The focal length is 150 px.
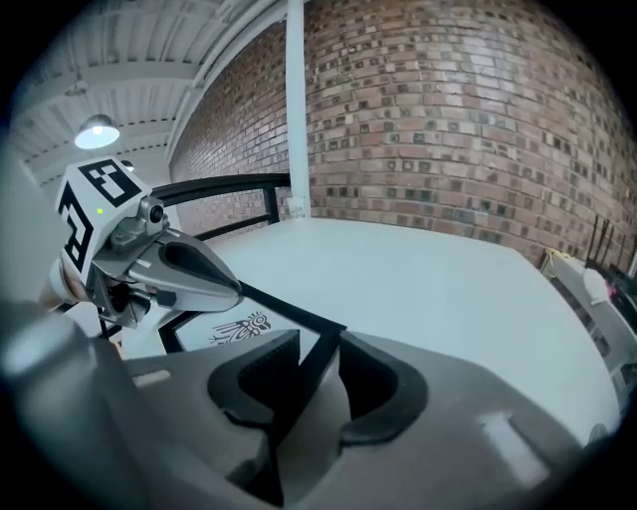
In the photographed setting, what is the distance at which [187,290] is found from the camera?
4.27 inches

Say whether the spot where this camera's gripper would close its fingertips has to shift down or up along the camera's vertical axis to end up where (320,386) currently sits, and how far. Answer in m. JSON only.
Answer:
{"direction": "down", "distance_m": 0.051}

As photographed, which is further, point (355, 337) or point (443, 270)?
point (443, 270)

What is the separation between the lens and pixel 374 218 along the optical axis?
2.329 feet

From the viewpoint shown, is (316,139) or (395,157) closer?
(395,157)

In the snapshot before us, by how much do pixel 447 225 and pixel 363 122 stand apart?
594 millimetres

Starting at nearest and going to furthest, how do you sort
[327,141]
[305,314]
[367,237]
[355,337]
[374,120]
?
1. [355,337]
2. [305,314]
3. [367,237]
4. [374,120]
5. [327,141]

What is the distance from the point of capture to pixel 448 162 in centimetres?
43.8

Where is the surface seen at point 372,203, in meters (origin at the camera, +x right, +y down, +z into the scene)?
(0.255, -0.250, 0.686)

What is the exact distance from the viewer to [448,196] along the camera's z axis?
491 mm

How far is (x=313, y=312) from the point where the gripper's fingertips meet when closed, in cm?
5.1

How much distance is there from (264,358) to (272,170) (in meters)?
1.129

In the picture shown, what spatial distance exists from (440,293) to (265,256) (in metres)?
0.295

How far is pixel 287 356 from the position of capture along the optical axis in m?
0.090

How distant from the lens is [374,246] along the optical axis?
308 mm

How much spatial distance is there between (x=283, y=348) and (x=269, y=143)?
1176 millimetres

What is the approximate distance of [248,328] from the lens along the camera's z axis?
130 mm

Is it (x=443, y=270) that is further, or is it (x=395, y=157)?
(x=395, y=157)

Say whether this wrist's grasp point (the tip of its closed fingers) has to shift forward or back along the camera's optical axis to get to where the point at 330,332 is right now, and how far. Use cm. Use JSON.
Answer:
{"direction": "forward", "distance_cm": 1.9}

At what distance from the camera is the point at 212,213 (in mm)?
1767

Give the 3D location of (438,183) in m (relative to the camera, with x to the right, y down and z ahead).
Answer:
(0.489, -0.296, 0.495)

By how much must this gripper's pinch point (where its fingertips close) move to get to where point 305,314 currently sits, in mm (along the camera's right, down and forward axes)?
(-7, 3, 32)

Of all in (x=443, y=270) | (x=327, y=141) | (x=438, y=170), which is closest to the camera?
(x=443, y=270)

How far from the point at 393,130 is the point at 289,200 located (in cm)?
54.1

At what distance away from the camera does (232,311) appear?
0.460ft

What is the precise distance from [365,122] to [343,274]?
28.76 inches

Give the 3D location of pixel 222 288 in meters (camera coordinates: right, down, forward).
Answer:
(-0.102, 0.034, 0.141)
